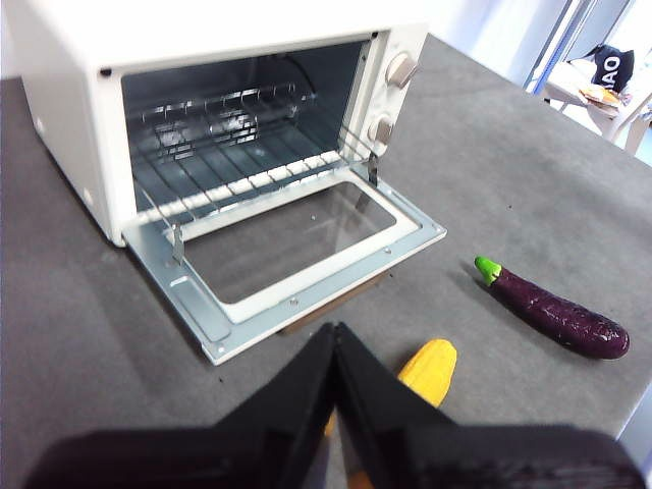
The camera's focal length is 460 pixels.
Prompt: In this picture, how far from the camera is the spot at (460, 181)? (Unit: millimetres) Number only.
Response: 670

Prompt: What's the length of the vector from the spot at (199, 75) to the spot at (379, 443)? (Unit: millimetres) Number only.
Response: 630

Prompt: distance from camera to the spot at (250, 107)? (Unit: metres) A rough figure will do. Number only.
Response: 0.65

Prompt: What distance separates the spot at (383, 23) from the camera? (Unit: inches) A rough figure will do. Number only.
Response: 18

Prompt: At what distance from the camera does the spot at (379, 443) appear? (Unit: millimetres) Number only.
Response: 68

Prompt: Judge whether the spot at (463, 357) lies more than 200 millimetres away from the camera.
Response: Yep.

